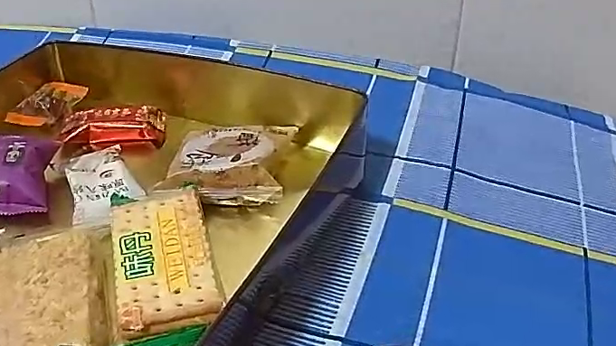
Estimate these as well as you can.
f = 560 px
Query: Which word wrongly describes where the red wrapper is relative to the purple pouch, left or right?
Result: left
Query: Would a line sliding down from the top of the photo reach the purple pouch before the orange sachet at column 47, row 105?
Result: no
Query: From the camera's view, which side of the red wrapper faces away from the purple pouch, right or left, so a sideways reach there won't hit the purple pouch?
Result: right
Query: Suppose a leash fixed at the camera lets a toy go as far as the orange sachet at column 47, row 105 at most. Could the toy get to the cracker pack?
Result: yes
